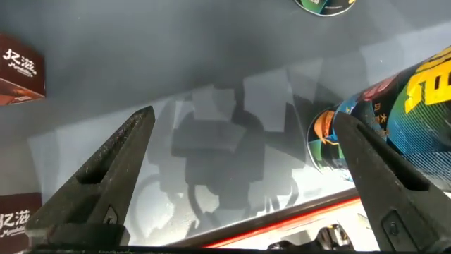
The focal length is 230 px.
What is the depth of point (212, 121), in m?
0.21
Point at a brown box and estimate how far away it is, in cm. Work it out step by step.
Location: (22, 80)
Edges: (22, 44), (22, 101)
Size in the image = 101 - 44 = 57 px
Real size ≈ 5.2 cm
Distance = focal length × real size / size in the image = 230 × 5.2 / 57 = 21.0 cm
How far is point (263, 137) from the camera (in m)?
0.21
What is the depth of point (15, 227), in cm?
17.8
